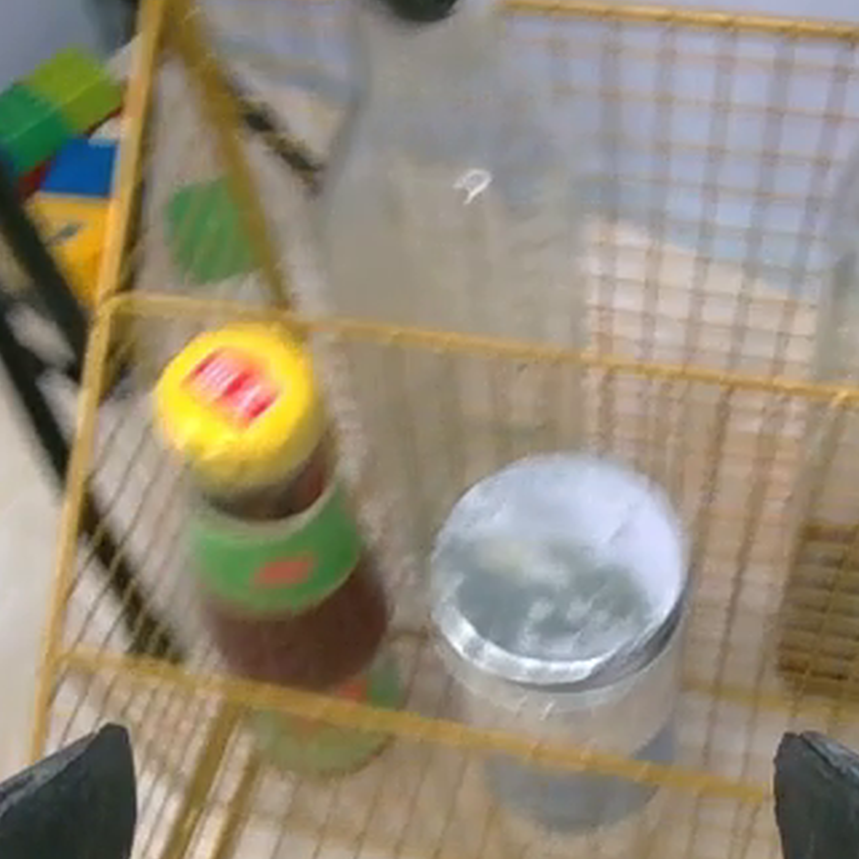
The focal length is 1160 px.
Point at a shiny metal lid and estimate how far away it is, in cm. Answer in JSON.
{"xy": [557, 560], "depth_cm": 25.5}
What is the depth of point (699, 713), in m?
0.43
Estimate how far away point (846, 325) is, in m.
0.26
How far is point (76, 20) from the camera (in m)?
0.67
